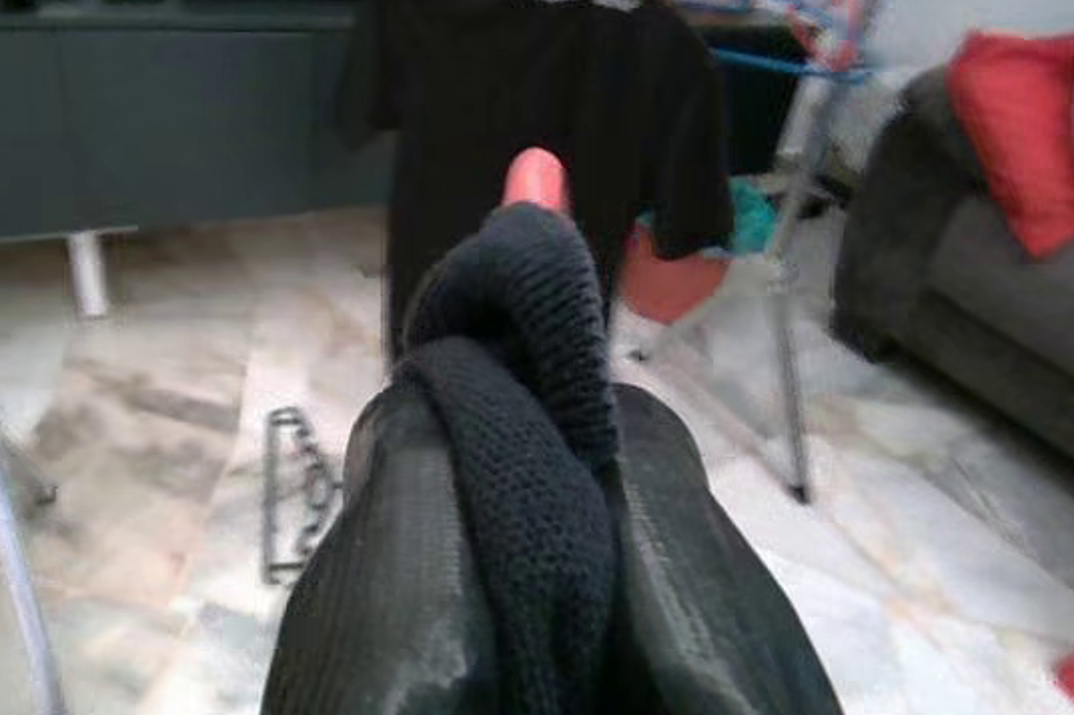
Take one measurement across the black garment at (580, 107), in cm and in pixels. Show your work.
True size ~ 35.7 cm
Edge pixels: (399, 147), (716, 78)
Apparent size = sqrt((716 - 399)**2 + (147 - 78)**2) = 324 px
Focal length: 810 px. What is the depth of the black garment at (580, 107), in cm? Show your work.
Depth = focal length * true size / apparent size = 810 * 35.7 / 324 = 89.3 cm
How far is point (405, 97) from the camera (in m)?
0.92
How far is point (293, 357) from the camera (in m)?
1.44
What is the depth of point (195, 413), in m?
1.29
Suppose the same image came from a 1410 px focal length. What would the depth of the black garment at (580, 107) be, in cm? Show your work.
Depth = focal length * true size / apparent size = 1410 * 35.7 / 324 = 155.4 cm
